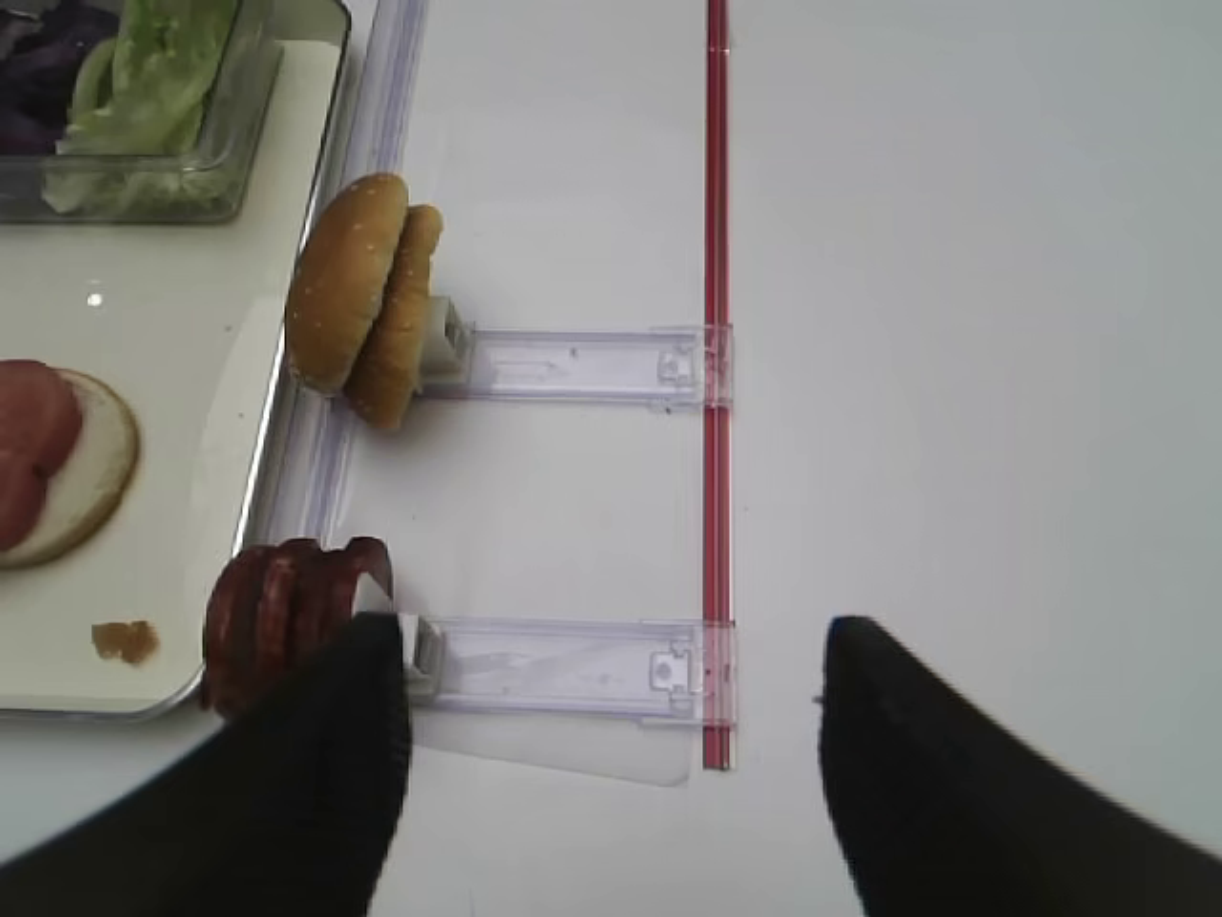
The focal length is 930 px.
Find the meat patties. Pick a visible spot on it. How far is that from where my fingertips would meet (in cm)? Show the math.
Where the fingertips would meet: at (614, 687), depth ≈ 11.9 cm
Meat patties: at (277, 612), depth ≈ 30.7 cm
Ahead = object depth − fingertip depth = 30.7 − 11.9 = 18.8 cm
Right of the fingertips ≈ -11.1 cm
Down from the fingertips ≈ 2.7 cm
Distance = √(ahead² + right² + down²) = √(18.8² + (-11.1)² + 2.7²) = 22.0 cm
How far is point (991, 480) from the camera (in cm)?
37.9
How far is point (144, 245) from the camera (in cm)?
44.3
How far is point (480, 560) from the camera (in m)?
0.374
